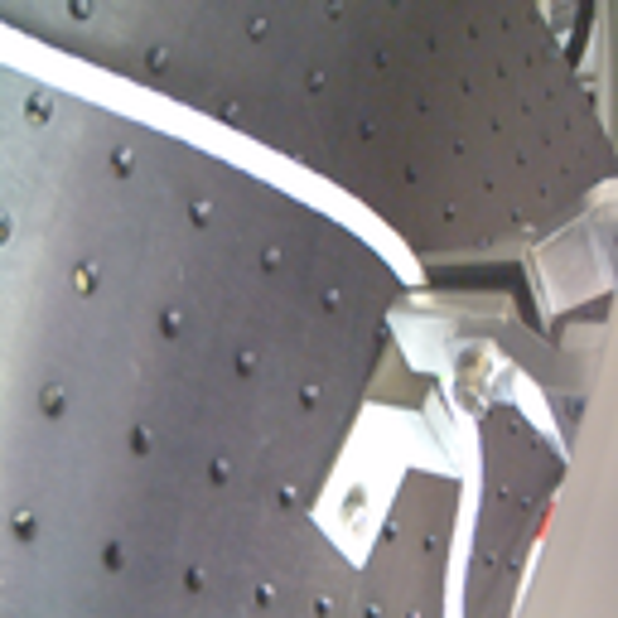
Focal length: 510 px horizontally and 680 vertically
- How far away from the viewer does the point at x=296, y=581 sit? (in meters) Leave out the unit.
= 0.155
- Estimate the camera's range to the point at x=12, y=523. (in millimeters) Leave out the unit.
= 106
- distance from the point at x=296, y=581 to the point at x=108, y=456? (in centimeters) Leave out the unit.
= 6.9
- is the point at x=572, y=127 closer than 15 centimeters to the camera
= Nope
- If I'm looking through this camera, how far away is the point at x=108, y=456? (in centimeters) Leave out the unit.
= 12.2
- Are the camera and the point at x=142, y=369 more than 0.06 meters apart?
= Yep
